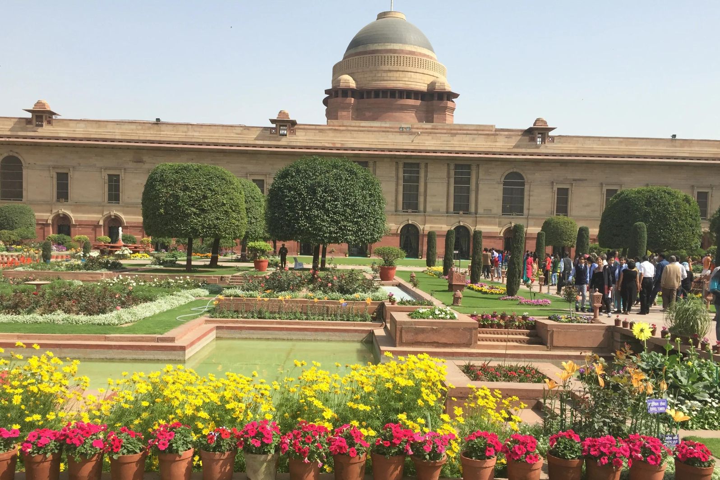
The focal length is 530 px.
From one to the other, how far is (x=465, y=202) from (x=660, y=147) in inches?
528

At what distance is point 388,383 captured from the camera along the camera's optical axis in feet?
16.1

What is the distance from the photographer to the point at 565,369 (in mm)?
4598

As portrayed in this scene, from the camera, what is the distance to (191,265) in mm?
22594

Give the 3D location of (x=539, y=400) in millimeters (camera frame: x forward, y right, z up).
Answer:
(6094, 2044, -1833)

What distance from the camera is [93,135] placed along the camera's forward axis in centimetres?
3488

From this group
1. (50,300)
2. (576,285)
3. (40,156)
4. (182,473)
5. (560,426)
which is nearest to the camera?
(182,473)

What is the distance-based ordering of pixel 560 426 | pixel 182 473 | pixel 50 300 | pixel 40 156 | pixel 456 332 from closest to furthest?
pixel 182 473 → pixel 560 426 → pixel 456 332 → pixel 50 300 → pixel 40 156

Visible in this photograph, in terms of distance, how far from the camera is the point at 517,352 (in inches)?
370

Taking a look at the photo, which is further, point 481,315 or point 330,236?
point 330,236

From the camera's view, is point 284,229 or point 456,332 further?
point 284,229

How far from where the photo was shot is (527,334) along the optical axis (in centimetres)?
1035

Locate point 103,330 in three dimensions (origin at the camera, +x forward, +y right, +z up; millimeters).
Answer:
(9859, -4737, -1676)

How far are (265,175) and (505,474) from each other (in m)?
32.8

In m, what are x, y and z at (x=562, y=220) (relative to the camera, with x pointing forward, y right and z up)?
(32.66, 12.38, 1.20)

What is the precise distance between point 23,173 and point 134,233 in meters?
8.07

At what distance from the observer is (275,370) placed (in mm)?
8523

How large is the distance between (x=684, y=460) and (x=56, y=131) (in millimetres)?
39085

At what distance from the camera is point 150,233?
21641 mm

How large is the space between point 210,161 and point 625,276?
2850 centimetres

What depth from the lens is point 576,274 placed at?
1407 centimetres

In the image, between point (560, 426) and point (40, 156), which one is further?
point (40, 156)

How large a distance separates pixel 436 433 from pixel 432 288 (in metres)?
14.3
